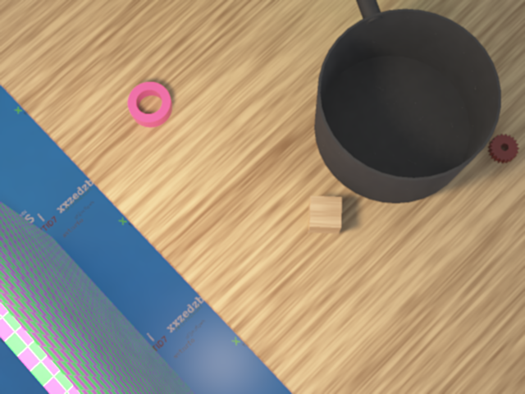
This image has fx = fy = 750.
Prompt: How far into the scene is the pot @ (404, 103), counting from the camera?
Response: approx. 935 millimetres

Prompt: How far into the scene is the cube @ (325, 214), counting from the camera?
Response: approx. 869 millimetres

Prompt: How far into the scene is the gear @ (506, 144), counting from the camera?
Response: approx. 914 millimetres

Prompt: How far into the scene is pixel (225, 375), counting from the camera?
Response: approx. 1712 millimetres

Prompt: How far into the scene is pixel (499, 87), counting from the camera?
Response: approx. 821 millimetres

Prompt: How far into the scene is pixel (57, 333), counting from the camera?
Response: approx. 851 millimetres

Prompt: Give me the depth of pixel (225, 90).
Response: approx. 946 millimetres

